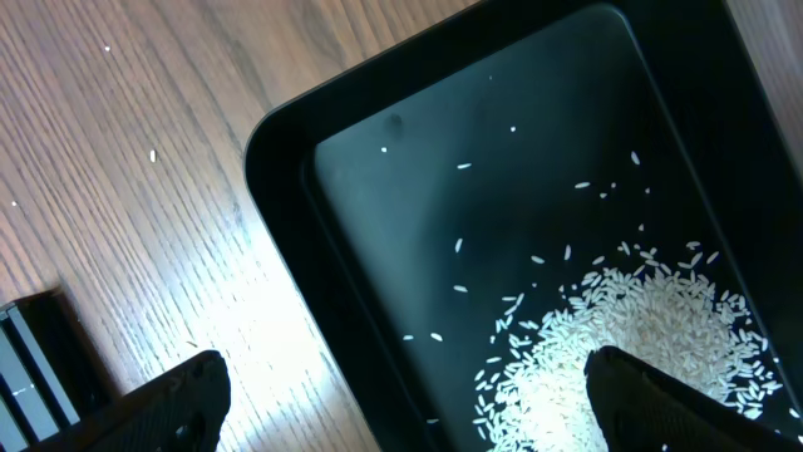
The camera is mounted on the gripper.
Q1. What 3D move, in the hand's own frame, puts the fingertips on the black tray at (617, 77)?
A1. The TCP reaches the black tray at (617, 77) after a tool-frame translation of 0.096 meters right, 0.053 meters up and 0.122 meters forward.

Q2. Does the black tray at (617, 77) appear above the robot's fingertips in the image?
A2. Yes.

